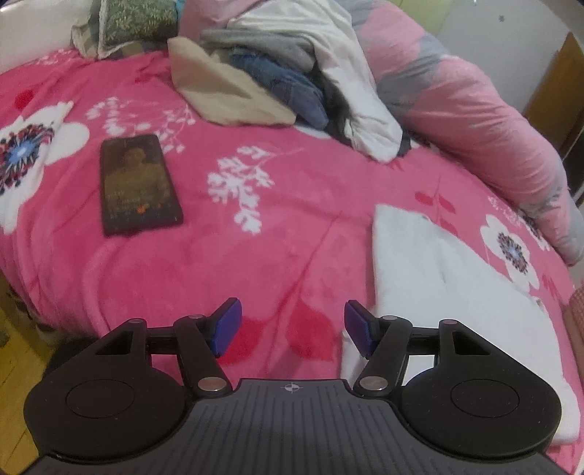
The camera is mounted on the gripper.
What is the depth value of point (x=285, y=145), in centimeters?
39.8 centimeters.
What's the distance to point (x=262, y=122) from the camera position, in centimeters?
Its depth is about 40.5 centimeters.
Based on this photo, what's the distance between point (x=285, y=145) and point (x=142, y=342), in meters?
I'd say 0.370 meters.
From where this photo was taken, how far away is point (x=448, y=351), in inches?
Looks like 2.8 inches.
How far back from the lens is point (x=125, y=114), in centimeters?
Point (x=125, y=114) sits about 30.9 centimeters away.
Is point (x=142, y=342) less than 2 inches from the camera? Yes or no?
no
